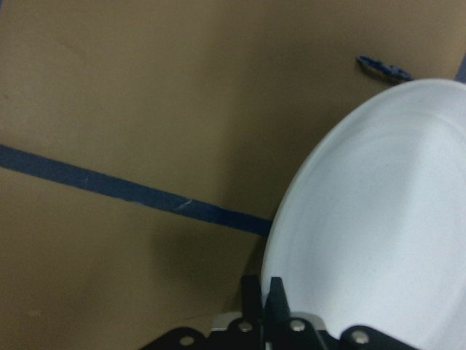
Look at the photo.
Is the gap between the fingertips and the plate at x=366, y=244 smaller than 17 cm?
yes
